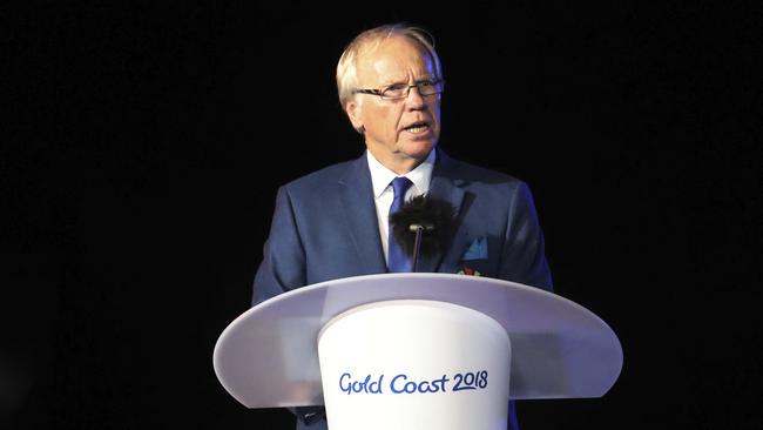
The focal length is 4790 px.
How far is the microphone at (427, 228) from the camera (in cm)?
623.9
